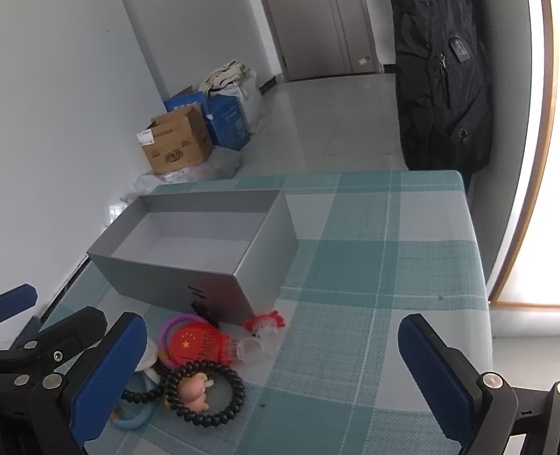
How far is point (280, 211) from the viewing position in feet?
0.785

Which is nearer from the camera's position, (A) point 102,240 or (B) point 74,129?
(A) point 102,240

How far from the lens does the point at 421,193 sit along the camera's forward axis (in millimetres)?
288

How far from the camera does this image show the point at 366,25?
6.244ft

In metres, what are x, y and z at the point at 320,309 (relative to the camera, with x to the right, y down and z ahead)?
(0.031, 0.062, 0.220)

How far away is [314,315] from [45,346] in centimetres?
17.8

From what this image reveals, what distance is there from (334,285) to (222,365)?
0.348 feet

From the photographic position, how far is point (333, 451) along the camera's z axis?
136mm

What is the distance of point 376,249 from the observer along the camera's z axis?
0.824 feet

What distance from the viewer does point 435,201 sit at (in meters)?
0.273

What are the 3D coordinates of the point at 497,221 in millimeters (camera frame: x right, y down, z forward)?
(339, -9, 382)

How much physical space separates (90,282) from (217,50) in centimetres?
185.7

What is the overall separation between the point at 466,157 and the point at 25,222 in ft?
4.095

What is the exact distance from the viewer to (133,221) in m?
0.310

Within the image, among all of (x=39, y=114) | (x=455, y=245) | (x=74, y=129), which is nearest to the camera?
(x=455, y=245)

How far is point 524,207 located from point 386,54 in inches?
88.72

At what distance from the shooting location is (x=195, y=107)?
1.207 m

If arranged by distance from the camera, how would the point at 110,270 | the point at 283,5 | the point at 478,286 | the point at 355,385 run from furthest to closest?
the point at 283,5 → the point at 110,270 → the point at 478,286 → the point at 355,385

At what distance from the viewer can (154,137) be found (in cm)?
114.4

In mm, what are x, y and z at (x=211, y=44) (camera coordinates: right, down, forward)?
(-433, -1169, 1637)

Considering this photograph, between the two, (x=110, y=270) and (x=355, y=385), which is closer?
(x=355, y=385)

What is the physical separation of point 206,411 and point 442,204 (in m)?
0.274

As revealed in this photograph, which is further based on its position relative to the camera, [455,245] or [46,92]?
[46,92]
